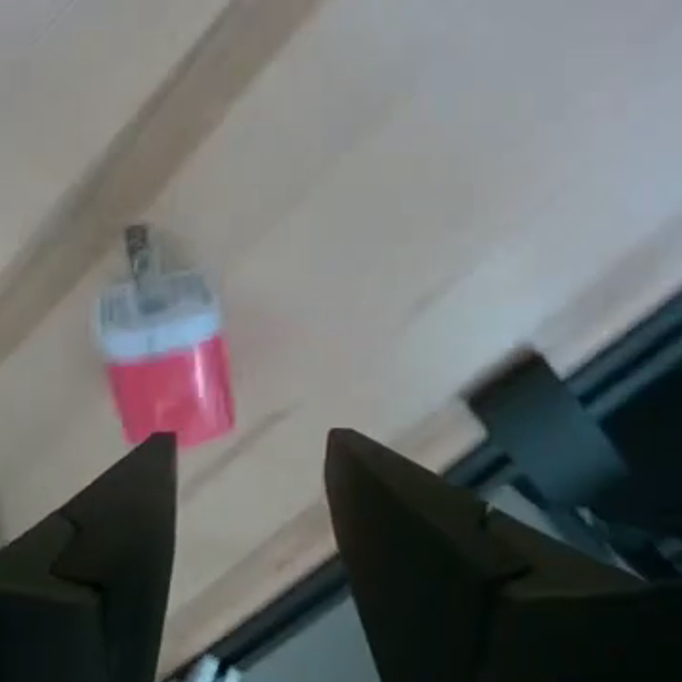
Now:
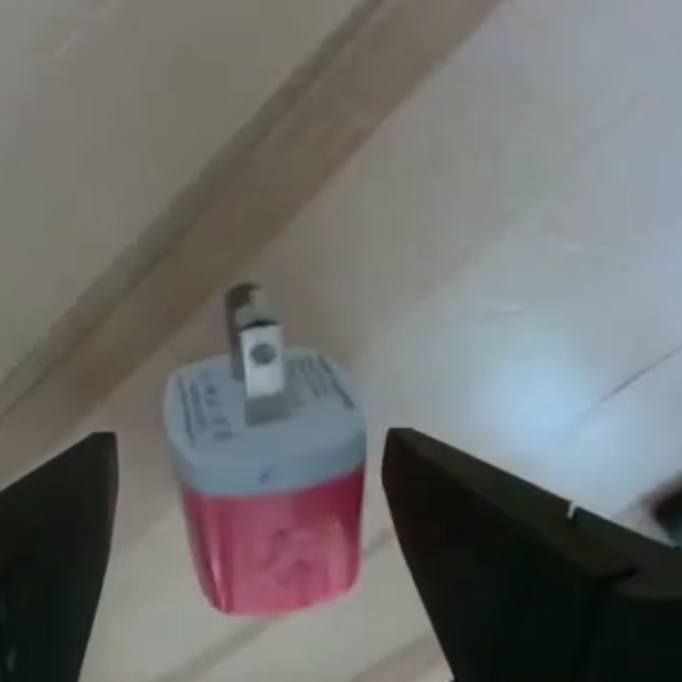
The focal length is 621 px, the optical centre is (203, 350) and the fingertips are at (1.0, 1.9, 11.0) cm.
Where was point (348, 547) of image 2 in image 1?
[219, 395]
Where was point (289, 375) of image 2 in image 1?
[171, 283]
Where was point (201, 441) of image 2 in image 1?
[110, 328]
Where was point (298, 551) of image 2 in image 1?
[181, 398]
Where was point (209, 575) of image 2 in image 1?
[124, 421]
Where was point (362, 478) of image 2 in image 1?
[220, 344]
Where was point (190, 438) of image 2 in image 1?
[103, 327]
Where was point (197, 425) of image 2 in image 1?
[110, 319]
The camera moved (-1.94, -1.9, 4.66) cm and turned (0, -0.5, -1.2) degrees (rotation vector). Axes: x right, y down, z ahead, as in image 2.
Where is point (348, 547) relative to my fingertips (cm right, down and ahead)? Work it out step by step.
In image 1: (219, 395)
Lens distortion: small
Without the rotation = (219, 395) rotated by (0, 0.5, 1.2) degrees = (223, 395)
Disparity in y = 395 − 547 = -152 px
Pixels from centre = 395 − 350 = 45 px
Depth = (focal length × move down − pixels from centre × move ahead) ÷ disparity = (621 × (-1.9) − 45 × 4.66) ÷ (-152) = (-1179.9 − 209.7) ÷ (-152) = -1389.6 ÷ (-152) = 9.1 cm
Right of the camera = (x − centre x) × depth ÷ focal length = (348 − 203) × 9.1 ÷ 621 = 2.1 cm
Down from the camera = (y − centre y) × depth ÷ focal length = (547 − 350) × 9.1 ÷ 621 = 2.9 cm
From the fingertips = (right, down, depth) − fingertips = (2.1, 2.9, 9.1) − (1.0, 1.9, 11.0) = (1.1, 1.0, -1.9) cm
Is that point where the fingertips would close? yes
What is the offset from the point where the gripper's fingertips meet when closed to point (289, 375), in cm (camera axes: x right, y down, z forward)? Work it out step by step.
In image 1: (171, 283)
Lens distortion: small
Without the rotation = (171, 283) rotated by (0, 0.5, 1.2) degrees = (178, 282)
Disparity in x = 178 − 289 = -111 px
Pixels from centre = 178 − 203 = -25 px
Depth = (focal length × move right − pixels from centre × move ahead) ÷ disparity = (621 × (-1.94) − (-25) × 4.66) ÷ (-111) = (-1204.74 − (-116.5)) ÷ (-111) = -1088.24 ÷ (-111) = 9.8 cm
Right of the camera = (x − centre x) × depth ÷ focal length = (289 − 203) × 9.8 ÷ 621 = 1.4 cm
Down from the camera = (y − centre y) × depth ÷ focal length = (375 − 350) × 9.8 ÷ 621 = 0.4 cm
From the fingertips = (right, down, depth) − fingertips = (1.4, 0.4, 9.8) − (1.0, 1.9, 11.0) = (0.4, -1.5, -1.2) cm
Is that point where the fingertips would close? no
